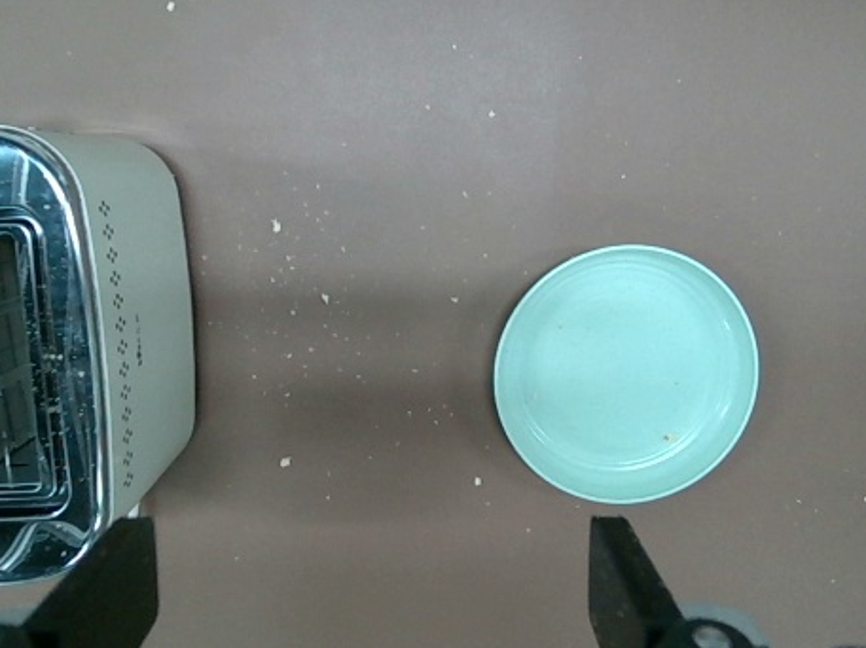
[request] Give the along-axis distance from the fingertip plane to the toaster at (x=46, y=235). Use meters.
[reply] 0.213 m.
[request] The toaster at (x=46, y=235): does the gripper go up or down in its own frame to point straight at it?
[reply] In gripper coordinates, the vertical direction toward the toaster at (x=46, y=235) is up.
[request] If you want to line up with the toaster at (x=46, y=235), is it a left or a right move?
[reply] That's left.
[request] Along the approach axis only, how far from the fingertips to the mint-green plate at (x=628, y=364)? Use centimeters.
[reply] Something like 39.6 cm.
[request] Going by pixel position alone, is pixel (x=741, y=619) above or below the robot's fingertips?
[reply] Pixel (x=741, y=619) appears below the robot's fingertips in the image.
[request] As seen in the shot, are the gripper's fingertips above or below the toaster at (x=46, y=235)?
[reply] In the shot, the gripper's fingertips are below the toaster at (x=46, y=235).
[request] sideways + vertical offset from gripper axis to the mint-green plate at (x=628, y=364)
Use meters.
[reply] It's 0.168 m to the right and 0.057 m down.
